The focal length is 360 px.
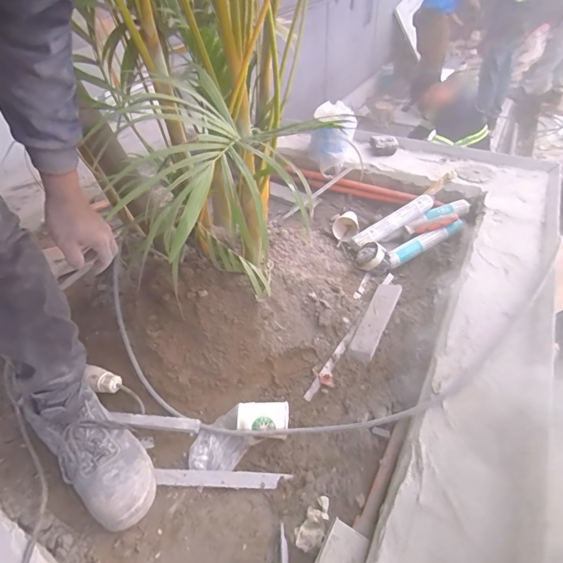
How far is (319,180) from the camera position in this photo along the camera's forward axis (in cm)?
127.9

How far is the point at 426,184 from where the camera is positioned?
1.141m

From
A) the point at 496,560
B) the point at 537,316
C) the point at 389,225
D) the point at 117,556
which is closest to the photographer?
the point at 496,560

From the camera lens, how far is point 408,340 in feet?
2.632

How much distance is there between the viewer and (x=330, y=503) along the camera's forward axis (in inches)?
23.70

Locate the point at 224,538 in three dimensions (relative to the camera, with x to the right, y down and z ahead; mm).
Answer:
(-91, 407, 566)

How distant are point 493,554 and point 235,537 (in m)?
0.363

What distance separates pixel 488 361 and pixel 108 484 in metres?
0.672

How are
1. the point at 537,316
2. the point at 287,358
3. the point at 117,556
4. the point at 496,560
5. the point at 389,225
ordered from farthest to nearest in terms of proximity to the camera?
the point at 389,225, the point at 287,358, the point at 537,316, the point at 117,556, the point at 496,560

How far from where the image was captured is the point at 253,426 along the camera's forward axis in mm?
666

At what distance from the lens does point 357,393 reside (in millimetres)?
738

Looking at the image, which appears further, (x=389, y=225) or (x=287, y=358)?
(x=389, y=225)

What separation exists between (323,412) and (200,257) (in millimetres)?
423

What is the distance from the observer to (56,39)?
35.7 cm

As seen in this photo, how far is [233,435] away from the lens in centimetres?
67.4

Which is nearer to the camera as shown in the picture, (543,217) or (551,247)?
(551,247)

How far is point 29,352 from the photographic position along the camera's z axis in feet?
1.631

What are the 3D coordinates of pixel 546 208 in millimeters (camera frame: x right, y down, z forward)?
(742, -203, 999)

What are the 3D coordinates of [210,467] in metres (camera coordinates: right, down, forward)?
(-0.129, 0.338, 0.648)

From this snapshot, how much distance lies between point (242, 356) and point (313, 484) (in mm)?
271

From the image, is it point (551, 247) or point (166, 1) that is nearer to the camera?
point (166, 1)

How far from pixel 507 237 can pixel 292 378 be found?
669 millimetres

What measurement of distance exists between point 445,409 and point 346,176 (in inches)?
35.17
